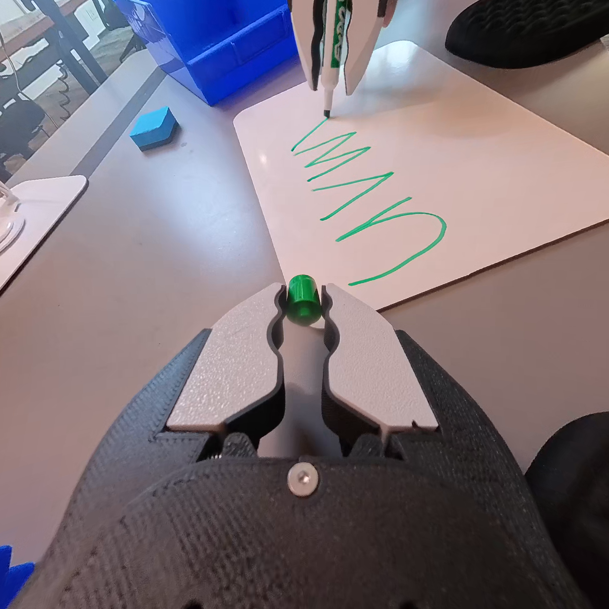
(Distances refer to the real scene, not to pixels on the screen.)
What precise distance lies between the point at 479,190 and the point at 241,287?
188mm

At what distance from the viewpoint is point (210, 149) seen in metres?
0.303

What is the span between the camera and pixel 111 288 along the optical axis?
0.230 meters

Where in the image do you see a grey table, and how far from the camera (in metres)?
(148, 263), 0.234 metres

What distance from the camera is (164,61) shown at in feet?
1.340

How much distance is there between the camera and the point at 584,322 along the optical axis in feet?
0.431

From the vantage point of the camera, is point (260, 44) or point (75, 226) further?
point (260, 44)

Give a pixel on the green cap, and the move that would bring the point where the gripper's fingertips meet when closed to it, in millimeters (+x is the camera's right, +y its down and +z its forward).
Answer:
(302, 304), offset (0, 9, -21)

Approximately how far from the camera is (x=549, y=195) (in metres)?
0.168

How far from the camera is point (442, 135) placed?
8.59 inches

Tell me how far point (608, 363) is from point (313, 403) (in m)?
0.144

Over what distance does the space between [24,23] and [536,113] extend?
238.4 centimetres

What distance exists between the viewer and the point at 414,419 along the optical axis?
0.213 feet

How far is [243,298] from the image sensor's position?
191 mm

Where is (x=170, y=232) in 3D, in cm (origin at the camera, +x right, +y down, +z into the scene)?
(-13.0, -6.9, 24.7)

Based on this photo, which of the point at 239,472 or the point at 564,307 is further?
the point at 564,307

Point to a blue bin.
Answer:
(214, 42)

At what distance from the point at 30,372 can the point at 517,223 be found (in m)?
0.376

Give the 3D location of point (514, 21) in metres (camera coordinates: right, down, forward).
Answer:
(0.196, -0.264, 0.238)

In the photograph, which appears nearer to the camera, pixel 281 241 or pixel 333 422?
pixel 333 422

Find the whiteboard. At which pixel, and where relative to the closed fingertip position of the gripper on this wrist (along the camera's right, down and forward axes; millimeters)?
(461, 171), offset (120, -93, 51)
